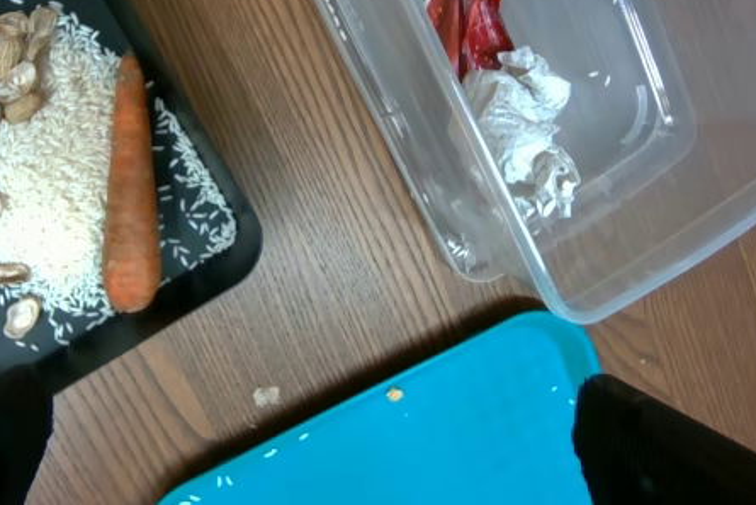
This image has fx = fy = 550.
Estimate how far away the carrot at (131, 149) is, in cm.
27.0
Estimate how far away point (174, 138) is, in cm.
29.1
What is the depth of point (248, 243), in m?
0.305
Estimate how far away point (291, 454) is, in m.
0.327
